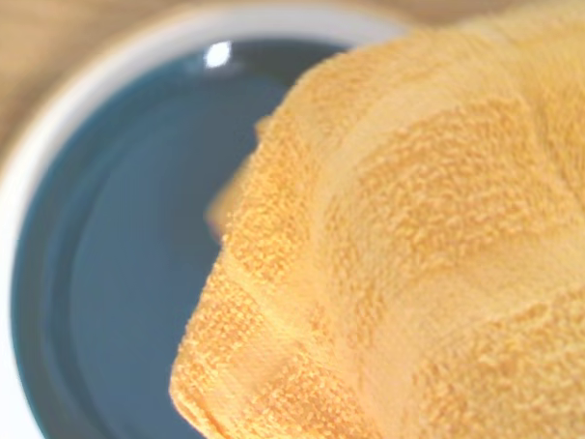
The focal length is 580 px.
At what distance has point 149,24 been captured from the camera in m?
0.273

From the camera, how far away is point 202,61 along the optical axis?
0.893 ft

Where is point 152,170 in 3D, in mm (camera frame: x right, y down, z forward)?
(-65, -22, 269)

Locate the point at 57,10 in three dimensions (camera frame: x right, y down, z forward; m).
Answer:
(-0.109, -0.097, 0.274)

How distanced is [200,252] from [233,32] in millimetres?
104

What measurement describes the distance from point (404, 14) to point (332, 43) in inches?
1.47

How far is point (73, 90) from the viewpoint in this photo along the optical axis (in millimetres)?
270

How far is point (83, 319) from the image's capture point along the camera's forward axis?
0.262 meters

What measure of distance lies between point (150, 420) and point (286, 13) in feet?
0.640

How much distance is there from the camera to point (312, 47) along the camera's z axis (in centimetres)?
27.3

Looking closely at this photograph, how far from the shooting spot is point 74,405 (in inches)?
10.16

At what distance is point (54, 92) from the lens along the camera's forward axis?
0.270m

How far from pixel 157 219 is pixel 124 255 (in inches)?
0.88

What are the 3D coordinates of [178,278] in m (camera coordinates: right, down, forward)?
(-0.052, 0.027, 0.263)

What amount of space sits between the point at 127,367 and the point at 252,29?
164mm

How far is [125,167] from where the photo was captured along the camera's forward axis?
0.882 ft

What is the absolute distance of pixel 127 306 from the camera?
26.3 cm

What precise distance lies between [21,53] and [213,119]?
0.305 feet
